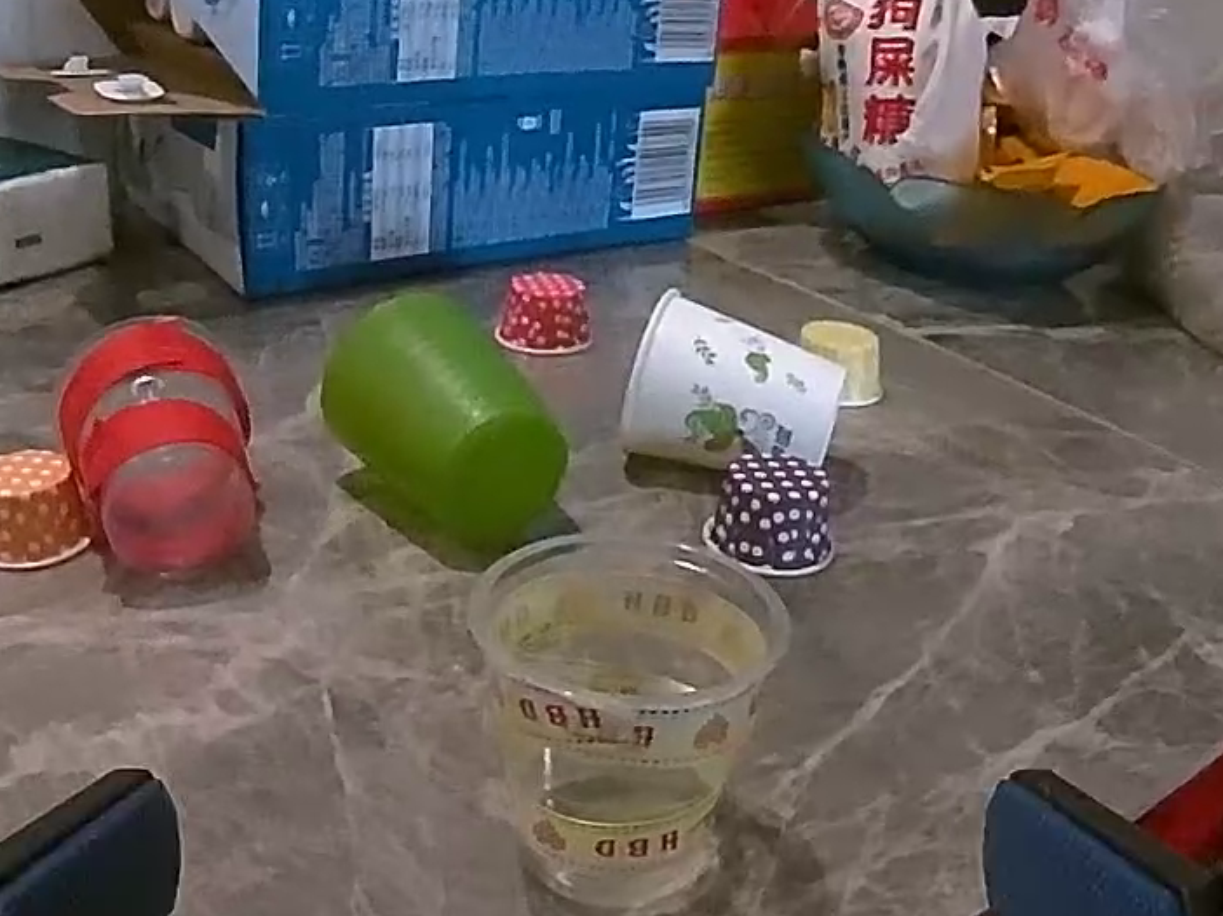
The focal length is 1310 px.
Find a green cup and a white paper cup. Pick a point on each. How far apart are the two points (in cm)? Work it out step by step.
Green cup: at (427, 403), depth ≈ 45.2 cm
White paper cup: at (709, 378), depth ≈ 49.6 cm
Difference in the image plane ≈ 10.3 cm
Depth difference = 49.6 - 45.2 = 4.4 cm
Total distance = √(difference in the image plane² + depth difference²) = √(10.3² + 4.4²) = 11.2 cm
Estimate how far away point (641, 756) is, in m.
0.286
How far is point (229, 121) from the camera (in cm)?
62.5
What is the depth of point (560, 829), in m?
0.306
